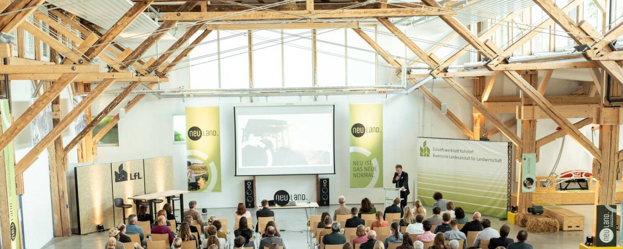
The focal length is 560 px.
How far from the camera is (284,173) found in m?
14.4

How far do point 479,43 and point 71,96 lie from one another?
882 centimetres

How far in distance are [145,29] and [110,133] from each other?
5858 mm

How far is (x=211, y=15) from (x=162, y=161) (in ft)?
19.6

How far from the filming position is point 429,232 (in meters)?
8.17

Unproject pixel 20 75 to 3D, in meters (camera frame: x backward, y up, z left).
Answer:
(-8.42, 0.76, 4.54)

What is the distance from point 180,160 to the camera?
1455 centimetres

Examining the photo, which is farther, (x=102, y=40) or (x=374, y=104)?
(x=374, y=104)

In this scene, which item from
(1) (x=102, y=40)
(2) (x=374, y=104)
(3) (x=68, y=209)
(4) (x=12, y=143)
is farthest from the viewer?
(2) (x=374, y=104)

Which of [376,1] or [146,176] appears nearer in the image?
[376,1]

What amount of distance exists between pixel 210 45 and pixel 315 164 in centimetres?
414

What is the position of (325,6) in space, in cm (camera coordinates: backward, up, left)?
(-1123, 238, -28)

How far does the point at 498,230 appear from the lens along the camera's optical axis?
11.8 m

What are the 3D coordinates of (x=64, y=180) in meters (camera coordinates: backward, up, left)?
(-11.66, -1.20, 5.29)

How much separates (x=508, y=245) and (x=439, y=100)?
7.59 metres

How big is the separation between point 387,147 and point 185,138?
5403 mm

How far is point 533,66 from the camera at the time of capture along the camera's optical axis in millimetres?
10275

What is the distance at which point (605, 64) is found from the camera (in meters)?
8.32

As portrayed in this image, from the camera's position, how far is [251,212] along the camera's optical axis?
1421 centimetres

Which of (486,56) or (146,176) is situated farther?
(146,176)

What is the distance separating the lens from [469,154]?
13.3 m

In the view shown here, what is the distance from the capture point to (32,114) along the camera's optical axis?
8204 millimetres

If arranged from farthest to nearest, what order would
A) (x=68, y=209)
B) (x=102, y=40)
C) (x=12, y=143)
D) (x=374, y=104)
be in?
(x=374, y=104)
(x=68, y=209)
(x=12, y=143)
(x=102, y=40)
